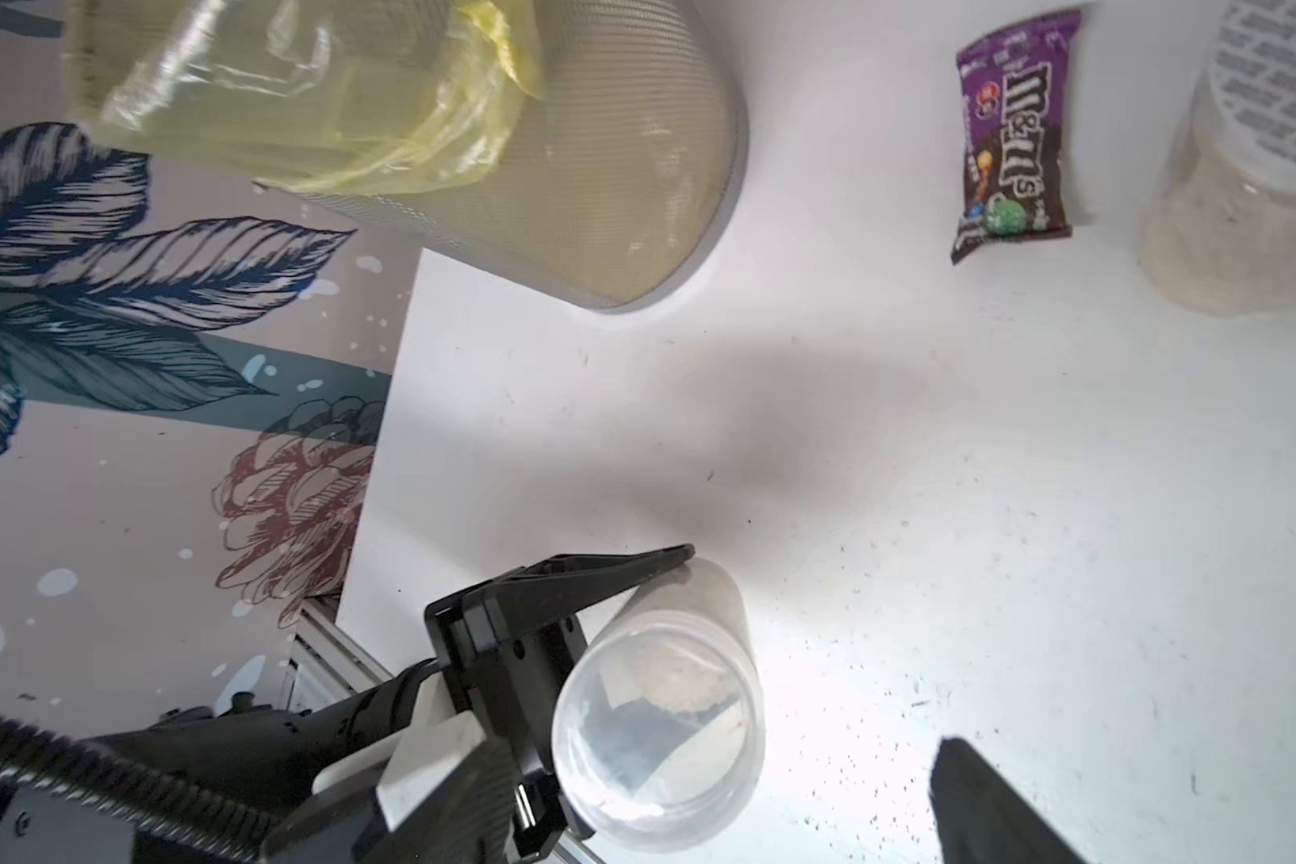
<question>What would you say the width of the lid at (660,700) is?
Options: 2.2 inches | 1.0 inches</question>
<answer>2.2 inches</answer>
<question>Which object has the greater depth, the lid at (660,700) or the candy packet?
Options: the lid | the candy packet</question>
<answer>the candy packet</answer>
